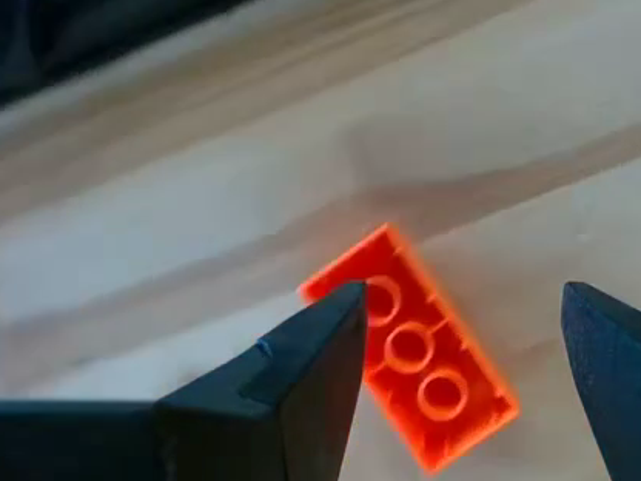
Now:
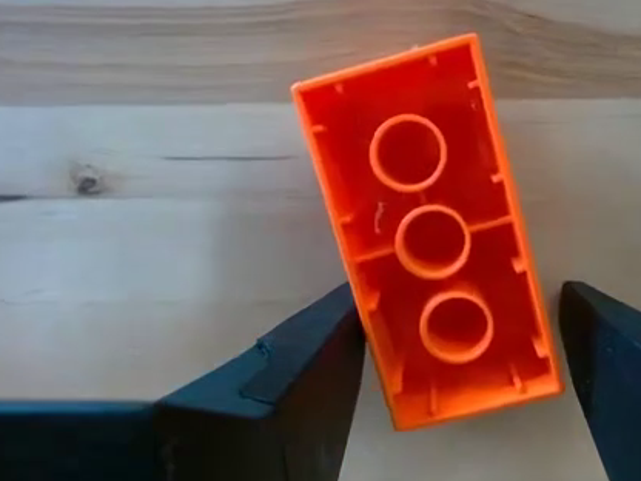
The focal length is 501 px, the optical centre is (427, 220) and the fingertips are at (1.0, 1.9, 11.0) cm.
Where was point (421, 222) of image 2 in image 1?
[397, 339]
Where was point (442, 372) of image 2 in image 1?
[447, 428]
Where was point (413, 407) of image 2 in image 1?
[434, 456]
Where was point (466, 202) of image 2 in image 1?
[424, 315]
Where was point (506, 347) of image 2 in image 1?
[485, 396]
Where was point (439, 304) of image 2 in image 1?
[426, 385]
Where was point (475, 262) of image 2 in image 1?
[439, 351]
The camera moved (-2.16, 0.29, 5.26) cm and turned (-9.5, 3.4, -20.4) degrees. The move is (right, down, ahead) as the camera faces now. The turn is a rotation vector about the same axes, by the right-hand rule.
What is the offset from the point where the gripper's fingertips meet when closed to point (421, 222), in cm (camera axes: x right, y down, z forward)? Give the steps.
Same point in image 1: (397, 339)
Lens distortion: small
Without the rotation = (397, 339) rotated by (9.5, -3.4, 20.4) degrees = (344, 233)
Parallax in x = 344 - 421 = -77 px
Pixels from centre = 344 - 427 = -83 px
Depth = (focal length * move right - pixels from centre * move ahead) / parallax = (501 * (-2.16) - (-83) * 5.26) / (-77) = (-1082.16 - (-436.58)) / (-77) = -645.58 / (-77) = 8.4 cm
Right of the camera = (x - centre x) * depth / focal length = (421 - 427) * 8.4 / 501 = -0.1 cm
Down from the camera = (y - centre y) * depth / focal length = (222 - 220) * 8.4 / 501 = 0.0 cm
From the fingertips = (right, down, depth) - fingertips = (-0.1, 0.0, 8.4) - (1.0, 1.9, 11.0) = (-1.1, -1.9, -2.6) cm
Between the fingers? no
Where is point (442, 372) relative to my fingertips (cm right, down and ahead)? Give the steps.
Same point in image 1: (447, 428)
Lens distortion: small
Without the rotation = (447, 428) rotated by (9.5, -3.4, 20.4) degrees = (362, 327)
Parallax in x = 362 - 442 = -80 px
Pixels from centre = 362 - 427 = -65 px
Depth = (focal length * move right - pixels from centre * move ahead) / parallax = (501 * (-2.16) - (-65) * 5.26) / (-80) = (-1082.16 - (-341.9)) / (-80) = -740.26 / (-80) = 9.3 cm
Right of the camera = (x - centre x) * depth / focal length = (442 - 427) * 9.3 / 501 = 0.3 cm
Down from the camera = (y - centre y) * depth / focal length = (372 - 220) * 9.3 / 501 = 2.8 cm
From the fingertips = (right, down, depth) - fingertips = (0.3, 2.8, 9.3) - (1.0, 1.9, 11.0) = (-0.7, 0.9, -1.7) cm
Between the fingers? yes
